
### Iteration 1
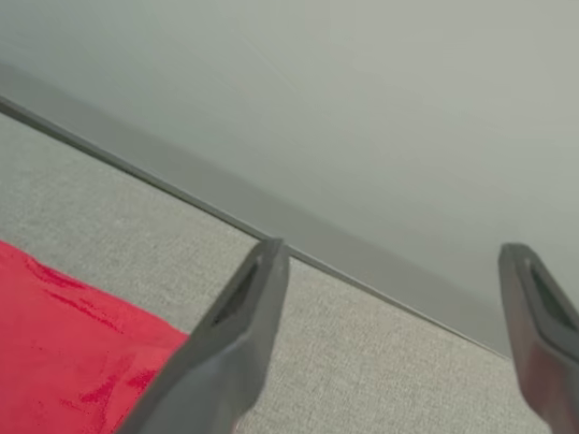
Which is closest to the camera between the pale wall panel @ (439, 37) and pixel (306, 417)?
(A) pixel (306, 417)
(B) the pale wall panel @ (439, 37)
(A) pixel (306, 417)
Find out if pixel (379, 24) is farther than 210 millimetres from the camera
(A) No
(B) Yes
(B) Yes

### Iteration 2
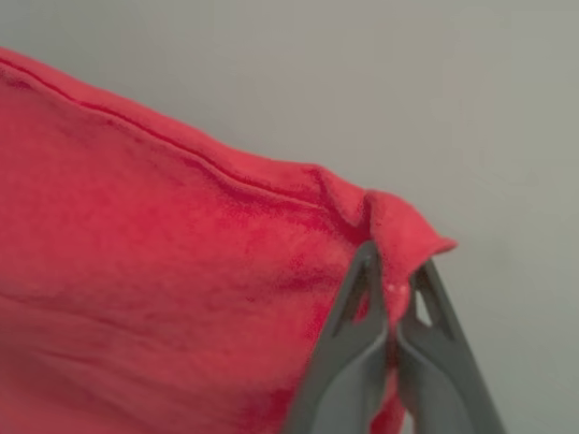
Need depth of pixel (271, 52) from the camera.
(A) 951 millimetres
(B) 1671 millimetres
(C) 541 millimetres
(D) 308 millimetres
(D) 308 millimetres
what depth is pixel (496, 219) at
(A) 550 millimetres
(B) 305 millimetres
(B) 305 millimetres
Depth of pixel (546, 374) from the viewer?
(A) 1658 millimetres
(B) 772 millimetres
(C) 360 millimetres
(C) 360 millimetres
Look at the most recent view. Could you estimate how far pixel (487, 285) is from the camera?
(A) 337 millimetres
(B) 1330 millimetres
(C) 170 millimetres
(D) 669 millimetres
(A) 337 millimetres
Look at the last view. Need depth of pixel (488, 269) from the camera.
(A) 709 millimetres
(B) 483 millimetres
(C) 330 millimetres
(C) 330 millimetres
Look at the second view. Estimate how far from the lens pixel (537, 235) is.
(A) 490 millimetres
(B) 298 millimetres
(B) 298 millimetres
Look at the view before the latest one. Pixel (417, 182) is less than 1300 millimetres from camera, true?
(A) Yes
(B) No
(A) Yes
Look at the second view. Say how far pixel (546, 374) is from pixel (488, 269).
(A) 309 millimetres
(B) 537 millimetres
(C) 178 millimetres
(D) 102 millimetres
(D) 102 millimetres
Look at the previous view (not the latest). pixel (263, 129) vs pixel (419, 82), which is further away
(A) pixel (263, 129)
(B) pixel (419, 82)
(A) pixel (263, 129)
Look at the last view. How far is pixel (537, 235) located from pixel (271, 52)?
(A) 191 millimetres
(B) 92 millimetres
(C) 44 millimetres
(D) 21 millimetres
(A) 191 millimetres
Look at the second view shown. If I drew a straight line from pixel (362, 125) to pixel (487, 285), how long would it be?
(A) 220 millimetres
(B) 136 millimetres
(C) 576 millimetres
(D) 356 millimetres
(B) 136 millimetres
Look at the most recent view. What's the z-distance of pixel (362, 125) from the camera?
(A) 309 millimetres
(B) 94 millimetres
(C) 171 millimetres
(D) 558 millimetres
(A) 309 millimetres
